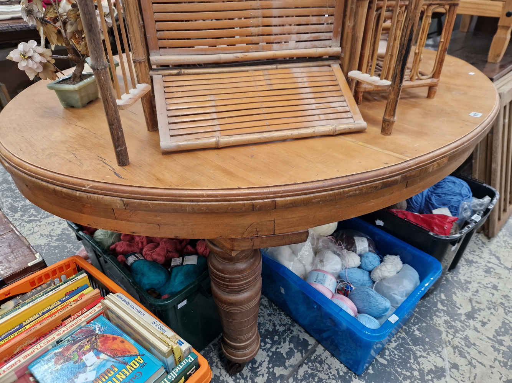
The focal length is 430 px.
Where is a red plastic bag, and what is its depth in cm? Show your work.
Pixel: (429, 220)
Opposite edges: (388, 209), (452, 226)
Apparent size = √((452 − 388)² + (226 − 209)²) = 66 px
Real size ≈ 19.1 cm
Depth = focal length × real size / apparent size = 430 × 19.1 / 66 = 124.4 cm
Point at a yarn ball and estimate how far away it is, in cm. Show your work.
Pixel: (441, 197)
Opposite edges: (407, 207), (470, 188)
Apparent size = √((470 − 407)² + (207 − 188)²) = 66 px
Real size ≈ 21.0 cm
Depth = focal length × real size / apparent size = 430 × 21.0 / 66 = 136.8 cm
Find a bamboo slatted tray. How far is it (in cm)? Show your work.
Pixel: (253, 107)
Opposite edges: (157, 112), (352, 99)
Apparent size = √((352 − 157)² + (112 − 99)²) = 195 px
Real size ≈ 39.5 cm
Depth = focal length × real size / apparent size = 430 × 39.5 / 195 = 87.1 cm
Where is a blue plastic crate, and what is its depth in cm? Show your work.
Pixel: (335, 318)
Opposite edges: (289, 315), (440, 275)
Apparent size = √((440 − 289)² + (315 − 275)²) = 156 px
Real size ≈ 40.9 cm
Depth = focal length × real size / apparent size = 430 × 40.9 / 156 = 112.7 cm
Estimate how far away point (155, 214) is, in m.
0.73
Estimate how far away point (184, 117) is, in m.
0.82
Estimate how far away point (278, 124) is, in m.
0.85
